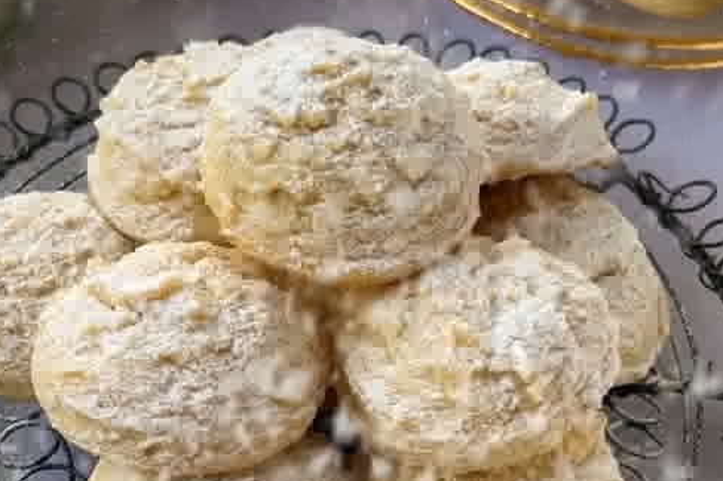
Along the camera's viewing axis, the stack of cookies seen at (308,316) is 51.1 cm out.
A gripper closing on the powdered sugar cookie seen at (180,361) needs an opening of about 6.3 cm.
The straight-line distance between the stack of cookies seen at (308,316) and the powdered sugar cookie seen at (180,361) is 3.3 cm.
